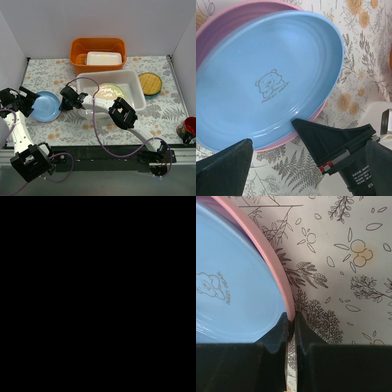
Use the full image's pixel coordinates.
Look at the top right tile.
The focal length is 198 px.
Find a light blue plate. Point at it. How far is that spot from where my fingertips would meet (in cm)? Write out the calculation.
Where the fingertips would meet: pixel (308, 144), depth ≈ 14.9 cm
Light blue plate: pixel (262, 83), depth ≈ 23.4 cm
Ahead = object depth − fingertip depth = 23.4 − 14.9 = 8.5 cm
Right of the fingertips ≈ -5.6 cm
Down from the fingertips ≈ -6.2 cm
Distance = √(ahead² + right² + down²) = √(8.5² + (-5.6)² + (-6.2)²) = 11.9 cm
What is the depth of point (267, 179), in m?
0.344
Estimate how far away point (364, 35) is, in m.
0.381
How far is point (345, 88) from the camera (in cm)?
39.5
